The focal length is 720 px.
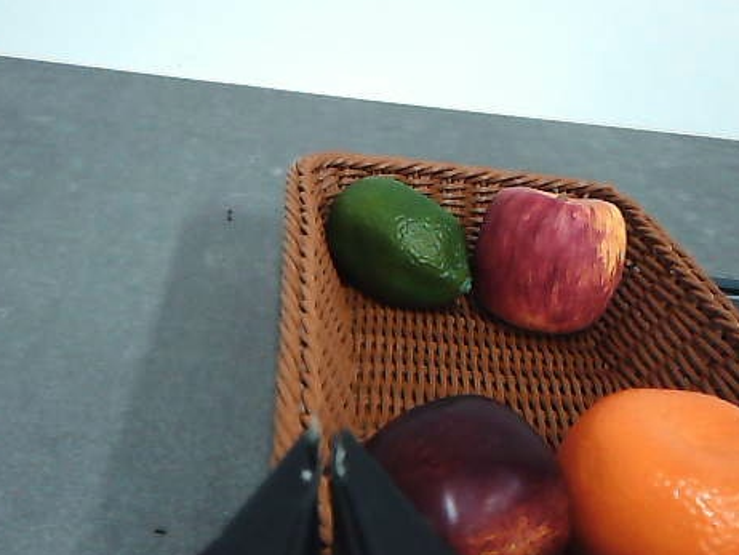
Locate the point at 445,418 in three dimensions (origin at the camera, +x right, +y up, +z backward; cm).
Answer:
(2.3, -4.3, -22.3)

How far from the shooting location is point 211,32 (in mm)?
674

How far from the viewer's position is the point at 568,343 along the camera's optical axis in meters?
0.38

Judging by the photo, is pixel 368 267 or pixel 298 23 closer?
pixel 368 267

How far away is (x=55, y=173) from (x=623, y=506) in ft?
1.35

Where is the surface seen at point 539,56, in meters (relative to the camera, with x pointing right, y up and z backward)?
(0.164, 0.213, -0.715)

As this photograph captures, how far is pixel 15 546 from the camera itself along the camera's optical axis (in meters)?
0.24

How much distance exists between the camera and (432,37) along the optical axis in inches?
27.36

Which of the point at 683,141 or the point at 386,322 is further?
the point at 683,141

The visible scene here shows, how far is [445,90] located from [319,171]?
367mm

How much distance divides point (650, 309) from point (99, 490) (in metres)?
0.26

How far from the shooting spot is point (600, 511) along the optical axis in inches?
8.97

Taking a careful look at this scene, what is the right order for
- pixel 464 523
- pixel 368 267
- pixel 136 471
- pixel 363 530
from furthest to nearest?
1. pixel 368 267
2. pixel 136 471
3. pixel 464 523
4. pixel 363 530

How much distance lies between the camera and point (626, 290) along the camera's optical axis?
1.248 ft

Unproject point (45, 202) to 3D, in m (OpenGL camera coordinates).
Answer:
(-0.202, 0.047, -0.445)

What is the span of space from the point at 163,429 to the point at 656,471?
0.19 metres

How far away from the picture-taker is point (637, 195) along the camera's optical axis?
23.88 inches

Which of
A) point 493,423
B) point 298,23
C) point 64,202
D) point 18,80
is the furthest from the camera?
point 298,23

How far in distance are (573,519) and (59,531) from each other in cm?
17.2

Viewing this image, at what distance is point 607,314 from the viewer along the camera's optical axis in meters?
0.39

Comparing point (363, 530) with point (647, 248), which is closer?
point (363, 530)

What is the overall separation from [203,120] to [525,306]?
0.37 meters

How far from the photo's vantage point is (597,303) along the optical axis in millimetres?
354
